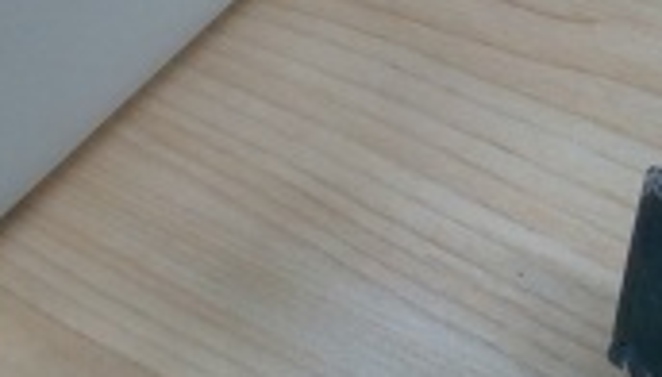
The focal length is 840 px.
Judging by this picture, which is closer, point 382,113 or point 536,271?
point 536,271

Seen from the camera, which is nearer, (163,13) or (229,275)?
(229,275)

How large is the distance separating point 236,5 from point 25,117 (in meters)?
0.07

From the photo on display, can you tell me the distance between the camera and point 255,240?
0.15 m

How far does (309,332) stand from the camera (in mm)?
139

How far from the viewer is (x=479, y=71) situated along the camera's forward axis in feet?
0.59

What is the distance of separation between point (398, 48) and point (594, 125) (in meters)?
0.04

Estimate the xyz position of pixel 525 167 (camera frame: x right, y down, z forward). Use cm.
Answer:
(3.5, -0.4, 16.0)

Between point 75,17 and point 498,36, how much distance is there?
91 millimetres

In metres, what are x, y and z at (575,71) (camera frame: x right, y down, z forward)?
(0.048, -0.024, 0.177)

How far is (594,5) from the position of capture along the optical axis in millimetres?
191

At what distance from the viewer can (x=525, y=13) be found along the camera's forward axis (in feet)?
0.62

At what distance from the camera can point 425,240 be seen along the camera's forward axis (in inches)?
5.93

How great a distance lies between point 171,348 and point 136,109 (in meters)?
0.06

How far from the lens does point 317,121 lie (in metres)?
0.17

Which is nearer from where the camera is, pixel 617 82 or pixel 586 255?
pixel 586 255

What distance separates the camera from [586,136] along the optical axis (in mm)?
165

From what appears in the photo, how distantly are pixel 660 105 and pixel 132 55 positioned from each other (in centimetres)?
10.3

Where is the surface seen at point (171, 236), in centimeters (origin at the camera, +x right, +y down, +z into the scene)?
(-3.0, 0.9, 15.3)

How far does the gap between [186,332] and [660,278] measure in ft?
0.25

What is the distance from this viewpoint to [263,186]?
0.16 meters
